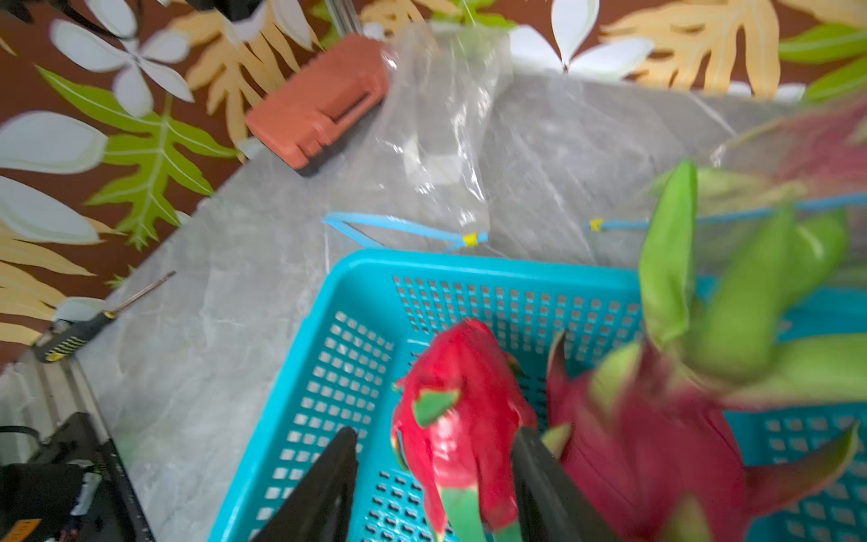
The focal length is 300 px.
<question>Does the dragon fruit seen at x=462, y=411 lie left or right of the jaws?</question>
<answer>right</answer>
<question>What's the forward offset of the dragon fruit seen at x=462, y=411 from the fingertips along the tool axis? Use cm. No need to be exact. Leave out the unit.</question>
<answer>5</answer>
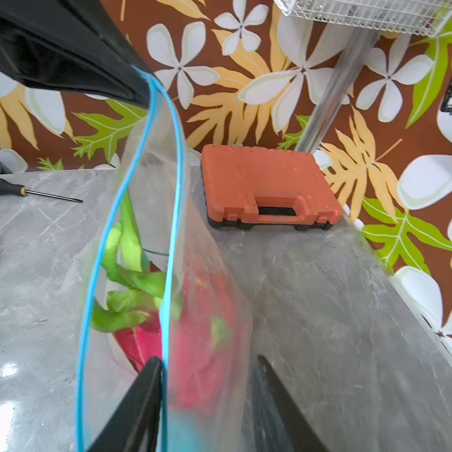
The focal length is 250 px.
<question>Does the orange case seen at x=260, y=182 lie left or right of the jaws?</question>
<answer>right</answer>
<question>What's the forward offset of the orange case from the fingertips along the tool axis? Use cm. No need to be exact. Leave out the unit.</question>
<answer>43</answer>
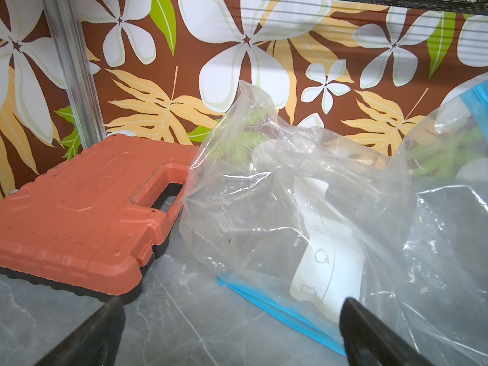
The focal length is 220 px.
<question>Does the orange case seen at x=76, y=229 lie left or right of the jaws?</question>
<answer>left</answer>
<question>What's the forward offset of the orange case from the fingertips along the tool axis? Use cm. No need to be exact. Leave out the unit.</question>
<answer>12</answer>
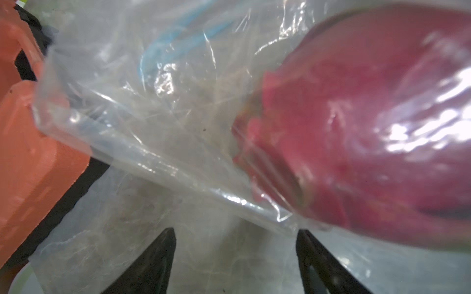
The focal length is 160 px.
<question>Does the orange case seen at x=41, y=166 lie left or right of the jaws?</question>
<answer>left</answer>
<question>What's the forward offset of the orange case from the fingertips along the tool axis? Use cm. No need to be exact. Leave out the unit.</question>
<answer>5</answer>
